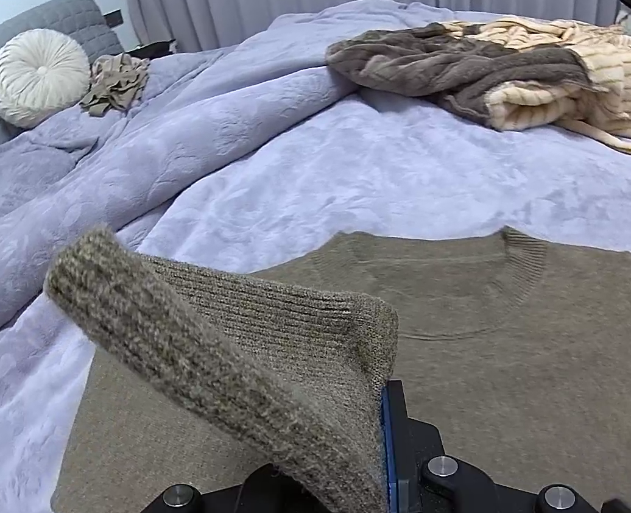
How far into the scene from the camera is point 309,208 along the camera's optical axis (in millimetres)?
351

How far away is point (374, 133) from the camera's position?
17.81 inches

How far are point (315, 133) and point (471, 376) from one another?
1.235 ft

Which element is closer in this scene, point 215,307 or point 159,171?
point 215,307

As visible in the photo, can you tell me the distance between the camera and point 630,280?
0.21 m

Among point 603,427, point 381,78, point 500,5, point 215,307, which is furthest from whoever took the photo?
point 500,5

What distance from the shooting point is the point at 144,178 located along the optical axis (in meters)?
0.41

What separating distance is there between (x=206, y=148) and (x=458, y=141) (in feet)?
1.00

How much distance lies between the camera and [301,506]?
66 mm

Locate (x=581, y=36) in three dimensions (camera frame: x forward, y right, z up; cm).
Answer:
(53.0, 51.6, 47.9)

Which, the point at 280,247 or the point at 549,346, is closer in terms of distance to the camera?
the point at 549,346

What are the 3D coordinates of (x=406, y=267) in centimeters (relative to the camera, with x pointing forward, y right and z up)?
(28.1, 6.9, -0.8)

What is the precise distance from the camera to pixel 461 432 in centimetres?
18.7

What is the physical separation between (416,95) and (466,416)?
0.44 m

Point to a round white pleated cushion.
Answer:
(38, 78)

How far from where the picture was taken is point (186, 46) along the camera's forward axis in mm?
1710

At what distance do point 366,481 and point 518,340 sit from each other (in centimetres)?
19.9

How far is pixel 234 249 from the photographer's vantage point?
34.3 centimetres
